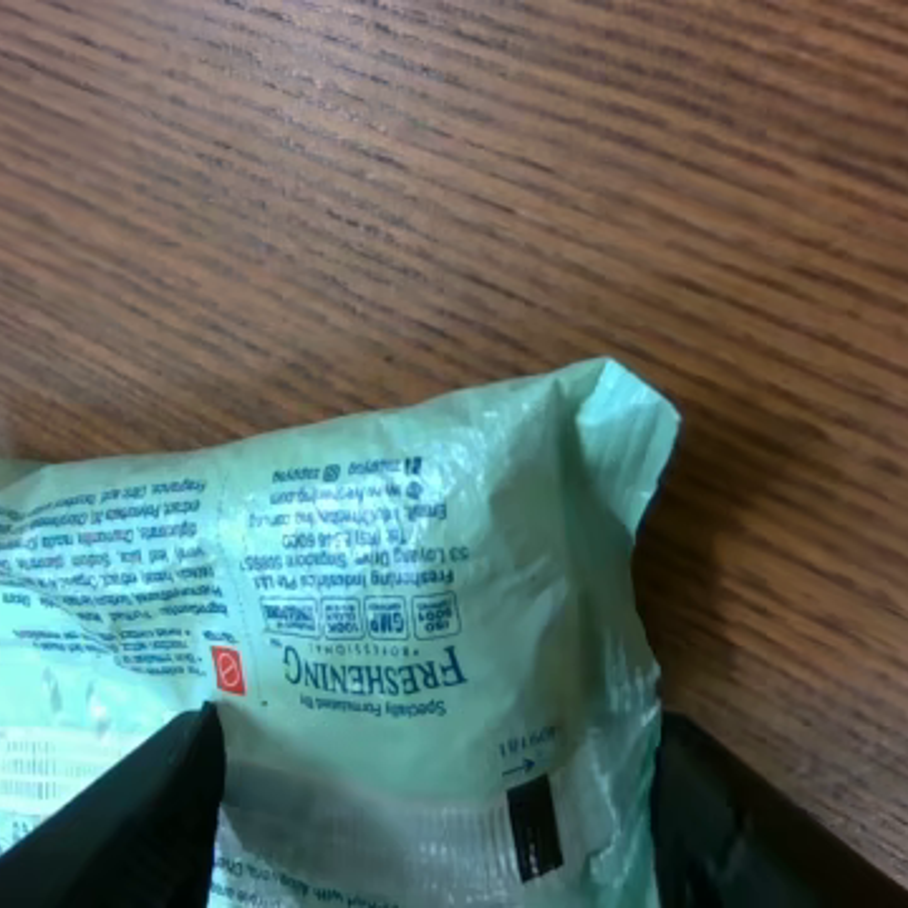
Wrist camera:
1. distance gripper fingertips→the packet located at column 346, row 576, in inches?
about 1.1 in
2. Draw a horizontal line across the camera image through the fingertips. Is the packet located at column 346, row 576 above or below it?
above
